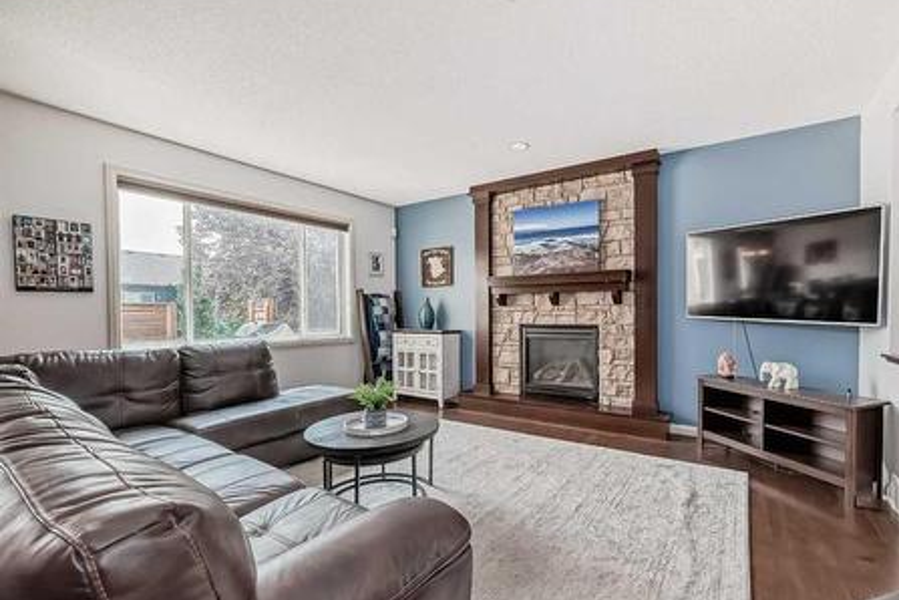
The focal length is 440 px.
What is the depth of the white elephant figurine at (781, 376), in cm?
278.1
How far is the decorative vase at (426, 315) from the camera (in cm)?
502.9
